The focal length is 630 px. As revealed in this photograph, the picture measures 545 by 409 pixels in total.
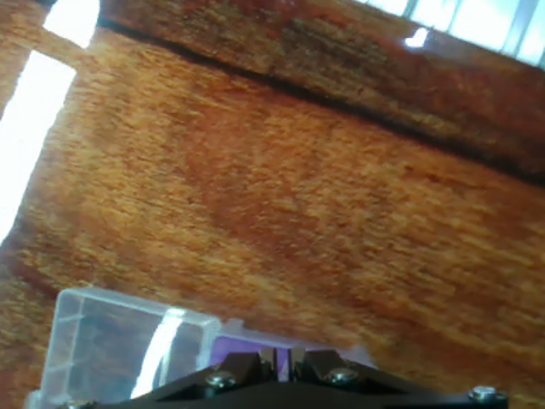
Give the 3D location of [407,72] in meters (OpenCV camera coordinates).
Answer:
(0.073, -0.072, 0.341)

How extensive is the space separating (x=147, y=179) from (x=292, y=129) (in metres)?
0.084

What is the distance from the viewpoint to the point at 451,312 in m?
0.339

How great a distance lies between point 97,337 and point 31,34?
171 millimetres

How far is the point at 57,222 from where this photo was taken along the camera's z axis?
1.165ft

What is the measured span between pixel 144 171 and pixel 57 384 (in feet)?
0.406

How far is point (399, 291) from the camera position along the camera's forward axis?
0.341m

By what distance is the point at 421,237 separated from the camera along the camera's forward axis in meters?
0.340

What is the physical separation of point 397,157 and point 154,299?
15.3 centimetres

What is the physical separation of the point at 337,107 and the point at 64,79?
152mm

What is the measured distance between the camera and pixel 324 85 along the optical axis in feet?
1.131

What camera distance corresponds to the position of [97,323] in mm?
350

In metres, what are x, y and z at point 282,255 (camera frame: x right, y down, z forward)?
(0.005, 0.028, 0.346)

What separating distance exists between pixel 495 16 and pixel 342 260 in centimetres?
15.5

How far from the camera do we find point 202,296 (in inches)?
13.73

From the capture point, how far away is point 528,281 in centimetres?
33.6

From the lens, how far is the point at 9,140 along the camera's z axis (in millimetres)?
357

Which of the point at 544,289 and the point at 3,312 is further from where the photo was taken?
the point at 3,312

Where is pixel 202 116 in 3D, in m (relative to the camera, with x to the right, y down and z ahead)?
(-0.039, -0.048, 0.350)
